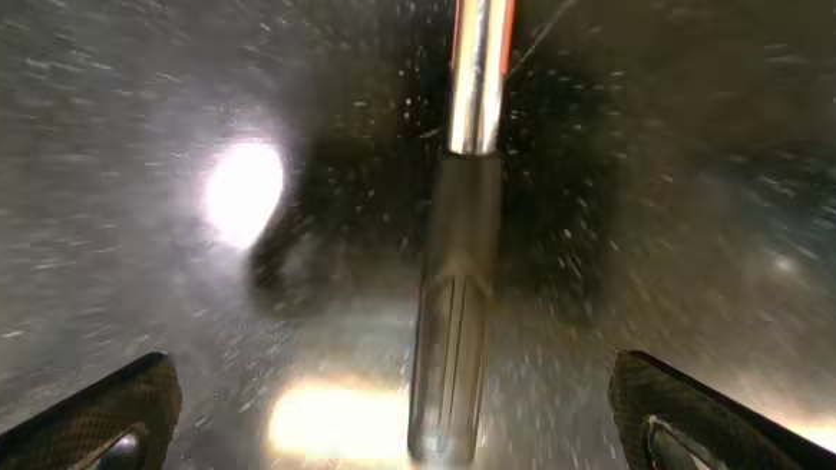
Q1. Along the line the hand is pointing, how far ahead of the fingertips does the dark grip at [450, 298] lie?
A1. 0.4 in.

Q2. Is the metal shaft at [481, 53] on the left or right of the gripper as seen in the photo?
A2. Right.

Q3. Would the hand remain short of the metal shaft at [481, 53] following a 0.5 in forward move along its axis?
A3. Yep.

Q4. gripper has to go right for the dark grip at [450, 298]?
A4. Yep.

